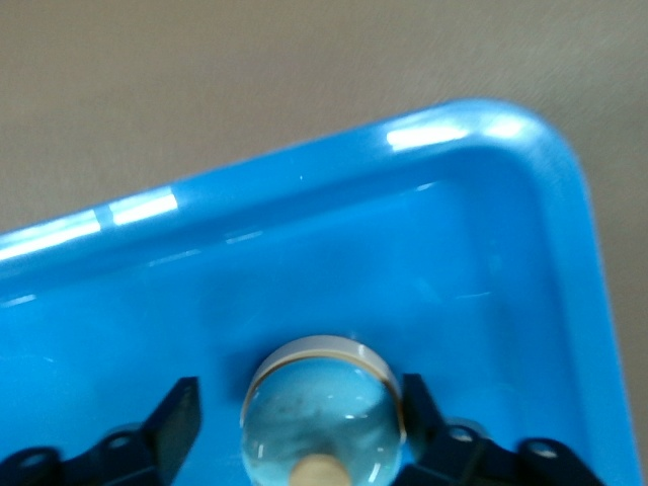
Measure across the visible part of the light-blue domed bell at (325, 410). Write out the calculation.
True span ≈ 5.5 cm
Edge pixels: (242, 410), (402, 410)
Apparent span = 402 - 242 = 160 px
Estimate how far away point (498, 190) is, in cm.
13.6
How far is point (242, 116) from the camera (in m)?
0.15
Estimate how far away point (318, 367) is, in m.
0.13
